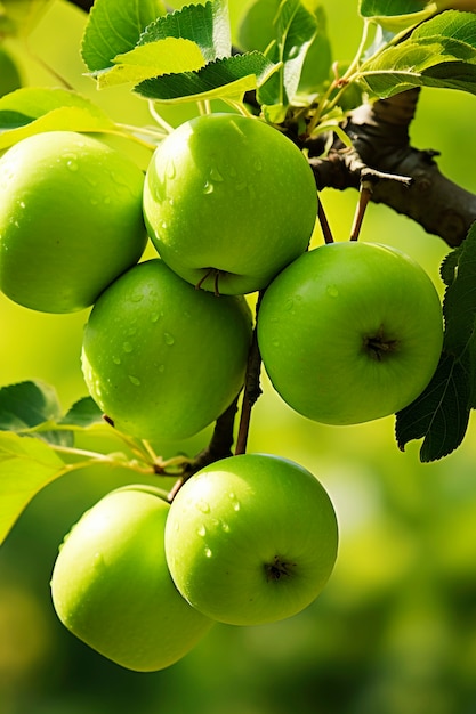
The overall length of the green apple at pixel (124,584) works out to 7.6 centimetres.
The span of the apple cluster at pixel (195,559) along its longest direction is 11.9 centimetres.
